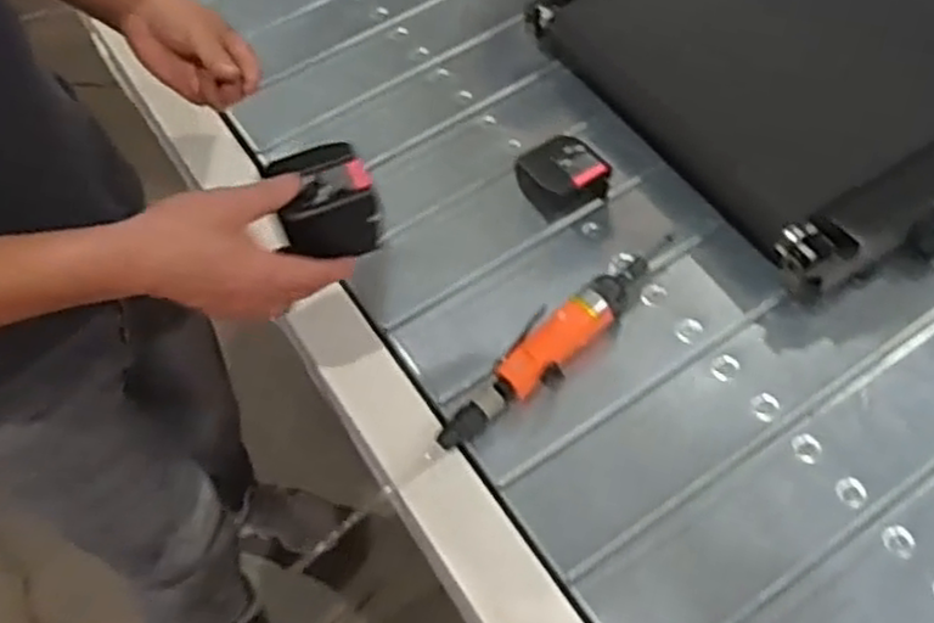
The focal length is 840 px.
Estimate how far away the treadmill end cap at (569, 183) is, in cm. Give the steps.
Edge pixels: (526, 199), (608, 162)
Physical span across the view ≈ 8.9 cm
Apparent span = √((608 − 526)² + (199 − 162)²) = 90 px
Distance from the camera = focal length × physical span / apparent span = 840 × 8.9 / 90 = 83.1 cm
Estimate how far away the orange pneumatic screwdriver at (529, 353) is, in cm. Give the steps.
Edge pixels: (638, 255), (448, 450)
Physical span across the view ≈ 24.0 cm
Apparent span = √((638 − 448)² + (450 − 255)²) = 272 px
Distance from the camera = focal length × physical span / apparent span = 840 × 24.0 / 272 = 74.1 cm
